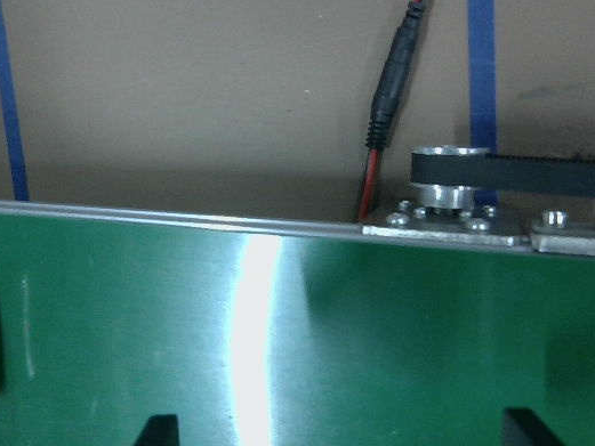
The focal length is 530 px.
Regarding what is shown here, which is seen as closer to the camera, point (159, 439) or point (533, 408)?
point (159, 439)

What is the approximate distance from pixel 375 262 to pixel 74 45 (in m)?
0.199

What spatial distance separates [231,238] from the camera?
18.3 centimetres

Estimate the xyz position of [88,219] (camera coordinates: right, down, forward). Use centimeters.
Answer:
(-8.0, -0.1, 20.2)

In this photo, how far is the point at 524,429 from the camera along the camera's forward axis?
13.0cm

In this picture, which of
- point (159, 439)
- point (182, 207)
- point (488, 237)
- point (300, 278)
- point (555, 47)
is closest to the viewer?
point (159, 439)

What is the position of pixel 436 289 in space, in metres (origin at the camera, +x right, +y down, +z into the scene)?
(0.043, 0.021, 0.163)

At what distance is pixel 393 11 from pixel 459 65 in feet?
0.116

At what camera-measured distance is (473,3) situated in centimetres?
20.8

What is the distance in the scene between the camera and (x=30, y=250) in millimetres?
213

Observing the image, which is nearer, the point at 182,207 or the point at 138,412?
the point at 138,412

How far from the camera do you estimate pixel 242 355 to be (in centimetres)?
19.0

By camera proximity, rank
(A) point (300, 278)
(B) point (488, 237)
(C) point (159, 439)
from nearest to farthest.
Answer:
(C) point (159, 439), (B) point (488, 237), (A) point (300, 278)

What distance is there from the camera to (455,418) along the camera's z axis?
0.169 m

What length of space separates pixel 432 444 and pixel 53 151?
0.234 m

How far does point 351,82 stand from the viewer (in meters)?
0.227

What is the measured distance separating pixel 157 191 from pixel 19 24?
0.116m

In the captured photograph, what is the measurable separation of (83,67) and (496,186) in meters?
0.210

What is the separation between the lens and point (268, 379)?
0.616ft

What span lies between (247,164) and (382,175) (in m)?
0.064

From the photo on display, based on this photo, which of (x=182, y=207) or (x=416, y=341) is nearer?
(x=416, y=341)

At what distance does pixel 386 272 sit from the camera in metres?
0.167

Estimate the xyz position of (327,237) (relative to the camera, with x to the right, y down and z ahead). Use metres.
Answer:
(0.010, 0.005, 0.171)
